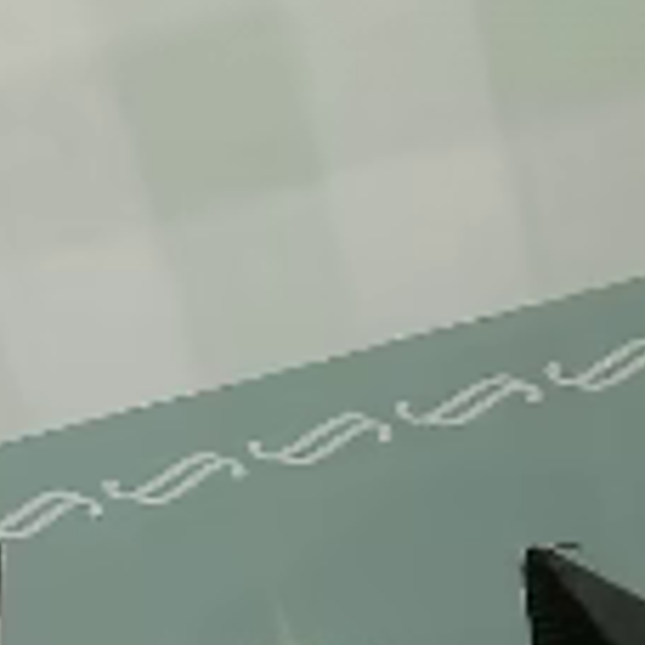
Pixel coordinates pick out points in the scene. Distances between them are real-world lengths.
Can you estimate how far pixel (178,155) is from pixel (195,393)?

roughly 2.1 in

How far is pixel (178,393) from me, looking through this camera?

roughly 12.0 in

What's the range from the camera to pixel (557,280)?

roughly 11.9 in

